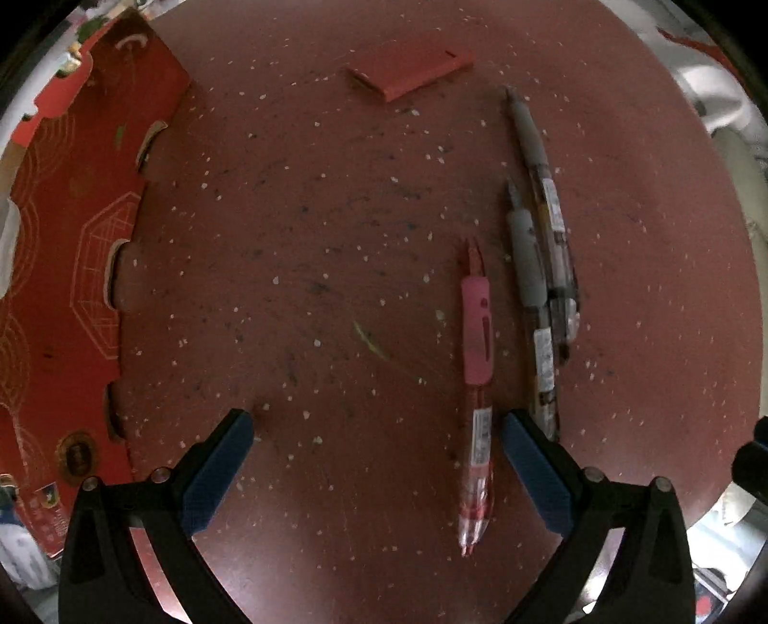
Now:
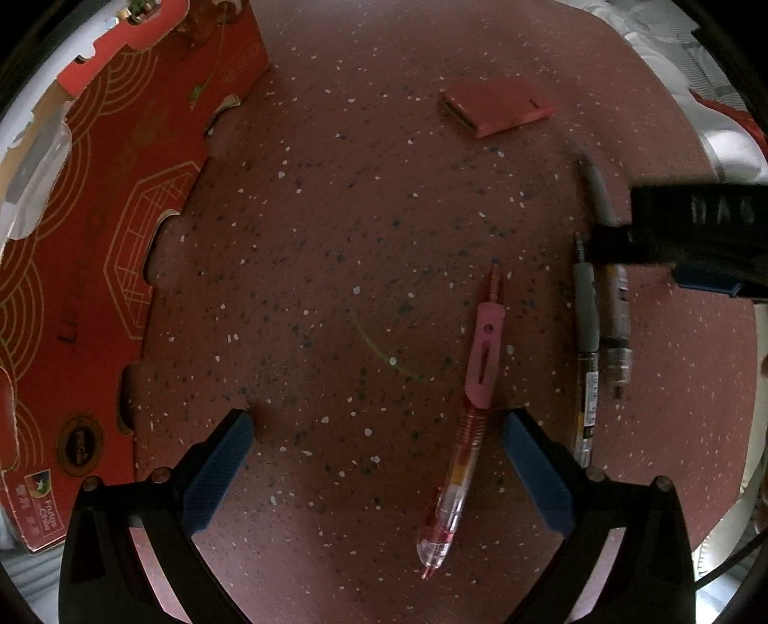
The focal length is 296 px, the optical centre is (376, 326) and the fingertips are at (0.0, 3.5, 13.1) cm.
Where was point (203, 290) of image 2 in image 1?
[160, 306]
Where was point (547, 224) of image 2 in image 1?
[472, 175]
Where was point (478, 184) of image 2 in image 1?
[389, 149]
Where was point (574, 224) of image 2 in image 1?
[507, 170]
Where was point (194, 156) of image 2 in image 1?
[131, 187]
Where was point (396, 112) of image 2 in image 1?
[305, 97]
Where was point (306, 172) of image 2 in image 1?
[224, 178]
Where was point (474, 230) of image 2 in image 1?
[386, 197]
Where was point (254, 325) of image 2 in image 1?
[215, 330]
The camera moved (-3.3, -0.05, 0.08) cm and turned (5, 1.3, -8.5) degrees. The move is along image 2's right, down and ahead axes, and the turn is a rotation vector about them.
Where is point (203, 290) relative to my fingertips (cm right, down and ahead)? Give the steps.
Match in image 1: (160, 306)
Lens distortion: too large to triangulate
Estimated depth ≈ 11.4 cm
Right of the camera ≈ -7.7 cm
Down from the camera ≈ -1.6 cm
From the fingertips = (right, down, depth) - fingertips = (-7.7, -1.6, 11.4) - (0.0, 3.5, 13.1) = (-7.7, -5.1, -1.7) cm
Between the fingers? no
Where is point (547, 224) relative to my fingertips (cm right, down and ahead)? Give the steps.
Match in image 1: (472, 175)
Lens distortion: too large to triangulate
Estimated depth ≈ 11.6 cm
Right of the camera ≈ 8.0 cm
Down from the camera ≈ -4.8 cm
From the fingertips = (right, down, depth) - fingertips = (8.0, -4.8, 11.6) - (0.0, 3.5, 13.1) = (8.0, -8.3, -1.5) cm
Between the fingers? no
